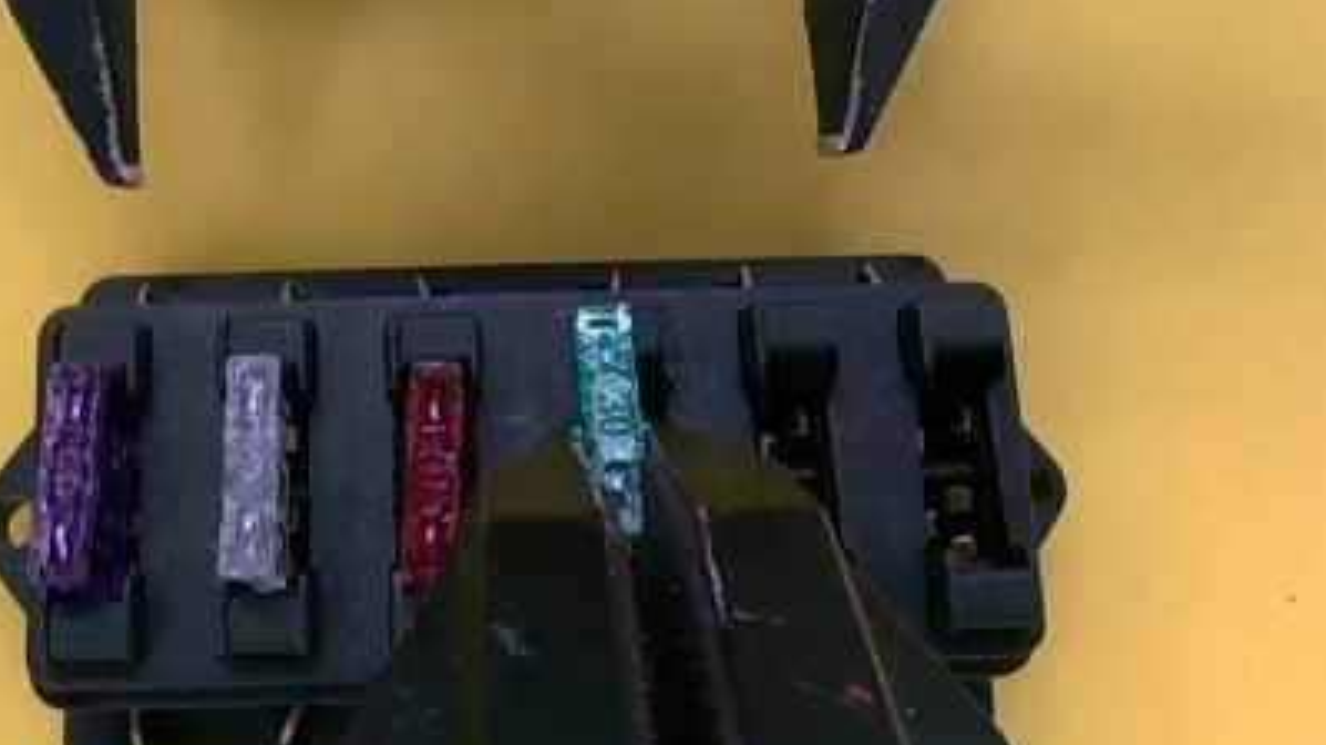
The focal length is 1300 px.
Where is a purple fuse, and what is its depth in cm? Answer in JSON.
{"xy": [88, 437], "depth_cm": 11.0}
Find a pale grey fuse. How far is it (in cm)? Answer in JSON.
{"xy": [257, 480], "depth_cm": 10.9}
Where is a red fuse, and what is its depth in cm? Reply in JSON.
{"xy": [437, 397], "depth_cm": 11.3}
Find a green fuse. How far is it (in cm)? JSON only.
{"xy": [613, 427], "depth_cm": 10.5}
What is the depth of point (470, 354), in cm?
11.6
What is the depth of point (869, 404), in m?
0.12
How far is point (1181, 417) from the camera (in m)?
0.14
